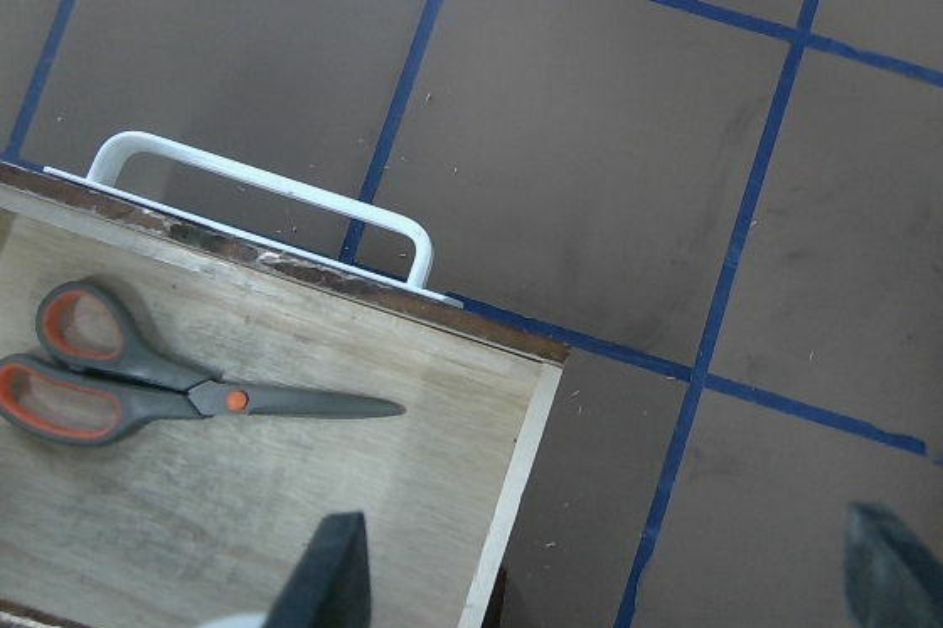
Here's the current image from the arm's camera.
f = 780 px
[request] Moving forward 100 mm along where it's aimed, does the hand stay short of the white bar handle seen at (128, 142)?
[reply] yes
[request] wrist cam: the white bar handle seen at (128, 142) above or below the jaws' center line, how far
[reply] up 84 mm
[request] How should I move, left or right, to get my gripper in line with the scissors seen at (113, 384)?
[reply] left
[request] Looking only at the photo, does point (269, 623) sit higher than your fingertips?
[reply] no
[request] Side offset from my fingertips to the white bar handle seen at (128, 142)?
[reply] left 209 mm
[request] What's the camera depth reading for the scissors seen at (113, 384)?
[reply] 379 mm
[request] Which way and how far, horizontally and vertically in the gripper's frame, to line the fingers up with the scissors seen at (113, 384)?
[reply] left 222 mm, then down 33 mm
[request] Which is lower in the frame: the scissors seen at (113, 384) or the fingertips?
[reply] the fingertips
